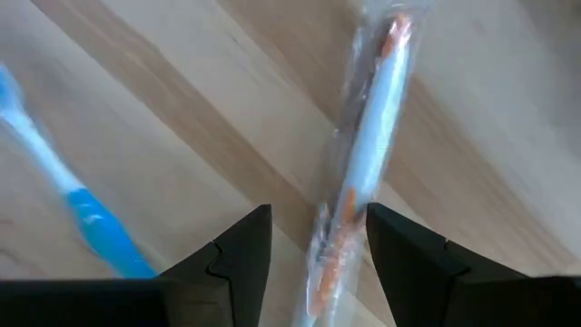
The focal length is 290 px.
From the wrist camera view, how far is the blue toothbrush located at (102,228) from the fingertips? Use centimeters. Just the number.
8.9
